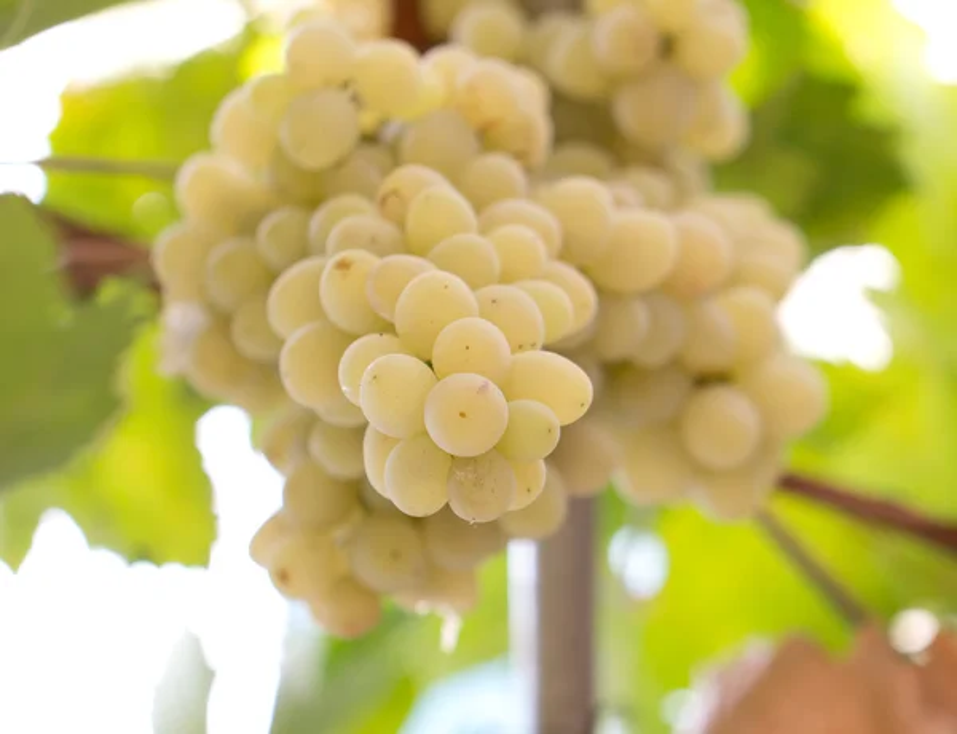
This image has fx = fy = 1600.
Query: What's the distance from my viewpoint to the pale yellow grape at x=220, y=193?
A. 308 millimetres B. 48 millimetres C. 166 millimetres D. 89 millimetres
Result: A.
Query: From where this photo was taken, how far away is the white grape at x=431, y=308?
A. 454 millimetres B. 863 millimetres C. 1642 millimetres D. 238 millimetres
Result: D.
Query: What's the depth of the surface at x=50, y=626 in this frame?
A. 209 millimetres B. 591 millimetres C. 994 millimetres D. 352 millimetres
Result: D.
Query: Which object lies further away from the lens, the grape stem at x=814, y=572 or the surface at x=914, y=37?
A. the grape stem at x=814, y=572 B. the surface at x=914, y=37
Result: B.
